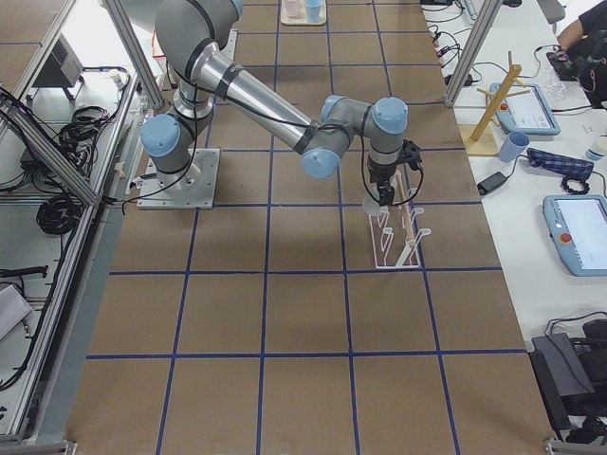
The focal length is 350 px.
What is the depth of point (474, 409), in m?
0.88
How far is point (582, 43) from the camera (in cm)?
181.4
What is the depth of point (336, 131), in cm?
75.9
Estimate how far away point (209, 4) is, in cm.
71.2
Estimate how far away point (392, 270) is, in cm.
106.0
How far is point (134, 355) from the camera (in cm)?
94.3
